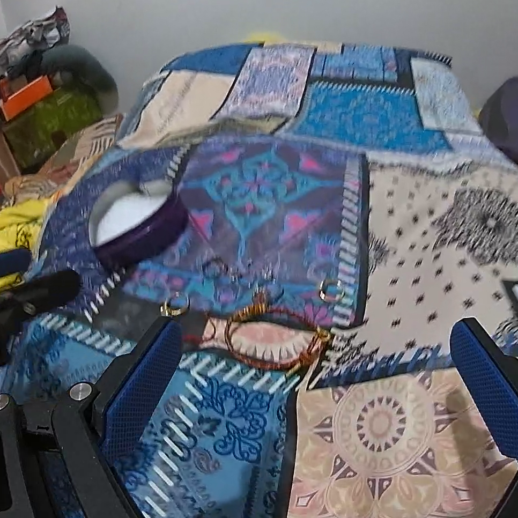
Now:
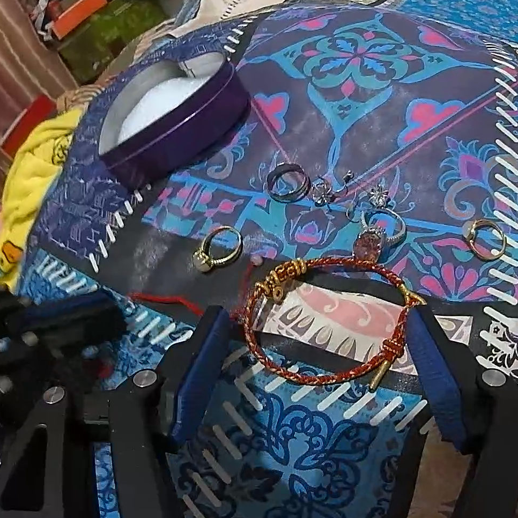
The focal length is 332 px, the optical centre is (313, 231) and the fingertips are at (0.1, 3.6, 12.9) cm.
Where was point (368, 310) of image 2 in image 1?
[262, 330]
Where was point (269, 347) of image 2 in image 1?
[209, 353]
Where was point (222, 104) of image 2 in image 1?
[171, 218]
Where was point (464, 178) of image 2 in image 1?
[319, 257]
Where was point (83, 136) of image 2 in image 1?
[63, 230]
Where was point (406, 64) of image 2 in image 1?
[286, 187]
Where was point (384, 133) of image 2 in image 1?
[271, 235]
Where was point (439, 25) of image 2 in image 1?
[319, 149]
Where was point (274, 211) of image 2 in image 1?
[207, 284]
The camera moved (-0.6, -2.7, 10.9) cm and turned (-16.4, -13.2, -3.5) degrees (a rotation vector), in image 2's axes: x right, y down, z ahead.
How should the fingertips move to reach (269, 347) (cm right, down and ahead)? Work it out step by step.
Same point in image 1: (209, 353)
Lens distortion: too large to triangulate
Estimated depth: about 11.9 cm
Right of the camera: about -1.6 cm
Down from the camera: about 4.4 cm
From the fingertips = (right, down, depth) - fingertips = (-1.6, 4.4, 11.9) - (0.1, 3.6, 12.9) = (-1.7, 0.8, -1.0) cm
Would the fingertips close on that exact spot? yes
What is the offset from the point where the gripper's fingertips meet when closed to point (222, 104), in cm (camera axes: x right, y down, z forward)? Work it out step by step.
Same point in image 1: (171, 218)
Lens distortion: too large to triangulate
Estimated depth: about 17.8 cm
Right of the camera: about -5.3 cm
Down from the camera: about -7.4 cm
From the fingertips = (right, down, depth) - fingertips = (-5.3, -7.4, 17.8) - (0.1, 3.6, 12.9) = (-5.4, -11.0, 4.9) cm
Would the fingertips close on that exact spot? no
